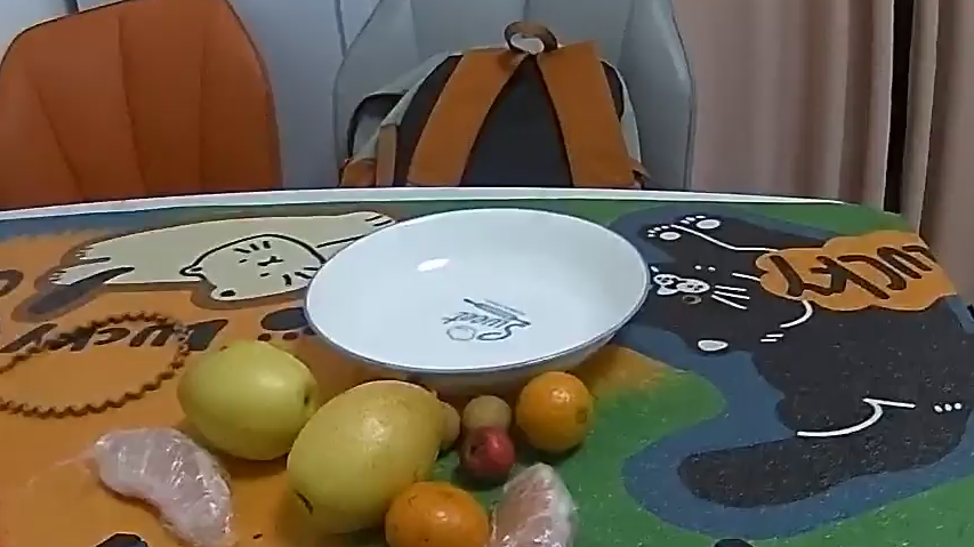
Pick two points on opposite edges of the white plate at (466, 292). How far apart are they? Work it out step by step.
Physical size ≈ 20.3 cm
Edges: (311, 322), (646, 266)
Size in the image = √((646 − 311)² + (322 − 266)²) = 340 px
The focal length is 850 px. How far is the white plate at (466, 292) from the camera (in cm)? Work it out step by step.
Distance from the camera = focal length × physical size / size in the image = 850 × 20.3 / 340 = 50.8 cm
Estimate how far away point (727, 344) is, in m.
0.489
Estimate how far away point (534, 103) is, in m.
0.959
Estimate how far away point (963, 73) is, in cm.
143.7
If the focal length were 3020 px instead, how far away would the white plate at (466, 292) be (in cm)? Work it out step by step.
Distance from the camera = focal length × physical size / size in the image = 3020 × 20.3 / 340 = 180.3 cm
